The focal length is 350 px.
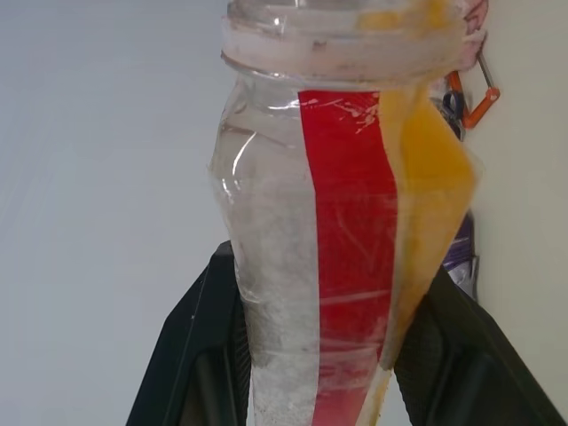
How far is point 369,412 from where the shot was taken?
88mm

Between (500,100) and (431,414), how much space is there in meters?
0.431

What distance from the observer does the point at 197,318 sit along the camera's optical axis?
0.064m

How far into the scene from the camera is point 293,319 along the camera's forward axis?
0.067 metres

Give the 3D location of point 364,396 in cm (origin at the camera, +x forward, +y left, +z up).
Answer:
(8.1, -1.9, -4.2)

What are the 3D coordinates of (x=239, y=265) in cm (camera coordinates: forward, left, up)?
(6.8, 0.9, -1.0)

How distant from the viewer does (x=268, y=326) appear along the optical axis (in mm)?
70

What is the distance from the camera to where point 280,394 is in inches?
3.28

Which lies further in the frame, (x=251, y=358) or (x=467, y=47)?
(x=467, y=47)

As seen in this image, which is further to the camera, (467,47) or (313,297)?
(467,47)

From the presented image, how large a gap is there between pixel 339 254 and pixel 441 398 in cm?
3.3

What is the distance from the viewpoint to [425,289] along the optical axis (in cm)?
6.6

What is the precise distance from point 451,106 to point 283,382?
506 millimetres

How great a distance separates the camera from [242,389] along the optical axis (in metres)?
0.073

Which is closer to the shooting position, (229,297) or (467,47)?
(229,297)

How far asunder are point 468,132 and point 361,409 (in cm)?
47.0

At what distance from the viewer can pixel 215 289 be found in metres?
0.069

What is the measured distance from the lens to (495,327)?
6.3cm

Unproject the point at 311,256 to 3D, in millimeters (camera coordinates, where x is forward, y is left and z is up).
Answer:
(61, -5, -7)

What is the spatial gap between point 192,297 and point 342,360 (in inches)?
1.32
